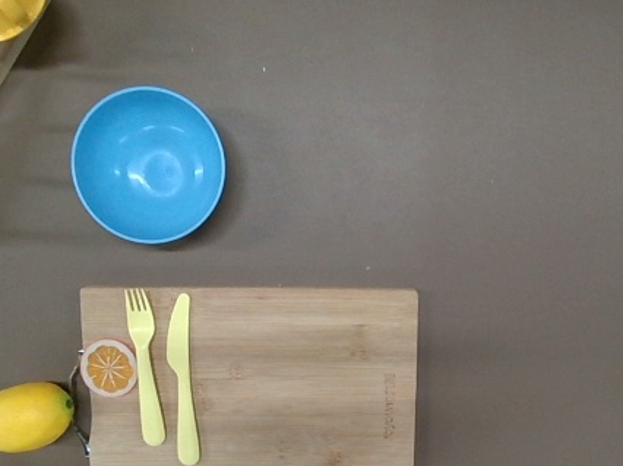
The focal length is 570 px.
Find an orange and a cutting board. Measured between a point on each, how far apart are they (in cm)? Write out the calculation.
Orange: pixel (108, 363), depth: about 55.6 cm
Cutting board: pixel (303, 373), depth: about 56.3 cm
Gap across the image: about 19.1 cm
Depth gap = 56.3 - 55.6 = 0.7 cm
Distance = sqrt(gap across the image^2 + depth gap^2) = sqrt(19.1^2 + 0.7^2) = 19.1 cm
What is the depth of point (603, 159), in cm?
55.0
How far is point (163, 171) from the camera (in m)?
0.535
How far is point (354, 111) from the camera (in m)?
0.541
